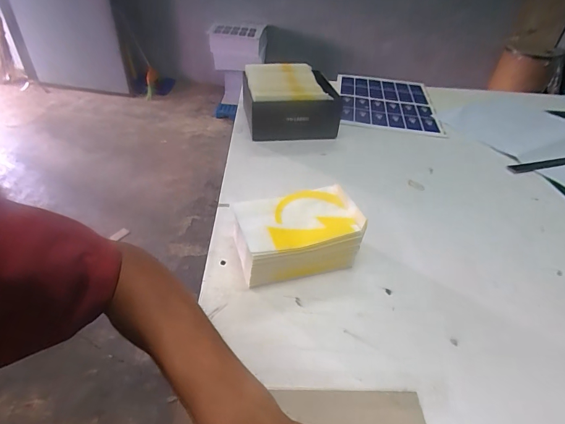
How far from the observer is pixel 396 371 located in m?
0.452

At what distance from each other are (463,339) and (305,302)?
23.1cm

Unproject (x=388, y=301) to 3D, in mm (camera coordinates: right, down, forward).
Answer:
(165, 139, 539)

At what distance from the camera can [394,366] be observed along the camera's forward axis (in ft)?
1.500

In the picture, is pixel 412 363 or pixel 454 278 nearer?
pixel 412 363

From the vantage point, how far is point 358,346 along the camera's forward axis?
476 millimetres

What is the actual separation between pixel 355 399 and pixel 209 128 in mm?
2468

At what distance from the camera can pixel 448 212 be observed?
28.36 inches

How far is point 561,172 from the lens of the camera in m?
0.841

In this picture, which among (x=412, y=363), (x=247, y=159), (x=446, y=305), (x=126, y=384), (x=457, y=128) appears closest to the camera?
(x=412, y=363)

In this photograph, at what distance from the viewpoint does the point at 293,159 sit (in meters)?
0.855

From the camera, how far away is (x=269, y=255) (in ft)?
1.637

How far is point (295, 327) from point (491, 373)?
265 mm

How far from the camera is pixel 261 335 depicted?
0.478 m

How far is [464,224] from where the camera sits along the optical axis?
687 mm

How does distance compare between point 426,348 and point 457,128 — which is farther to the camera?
point 457,128

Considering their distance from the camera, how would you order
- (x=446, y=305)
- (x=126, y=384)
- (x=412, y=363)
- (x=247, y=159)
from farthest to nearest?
(x=126, y=384) → (x=247, y=159) → (x=446, y=305) → (x=412, y=363)

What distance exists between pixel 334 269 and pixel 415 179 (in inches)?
13.89

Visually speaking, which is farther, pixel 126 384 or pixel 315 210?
pixel 126 384

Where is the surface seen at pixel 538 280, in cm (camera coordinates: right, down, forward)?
(42.7, 11.4, 57.9)

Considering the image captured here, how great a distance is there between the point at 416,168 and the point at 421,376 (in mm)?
505

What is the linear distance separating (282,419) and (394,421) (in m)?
0.220

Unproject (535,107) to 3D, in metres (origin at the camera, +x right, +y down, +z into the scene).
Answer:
(0.812, -0.337, 1.117)
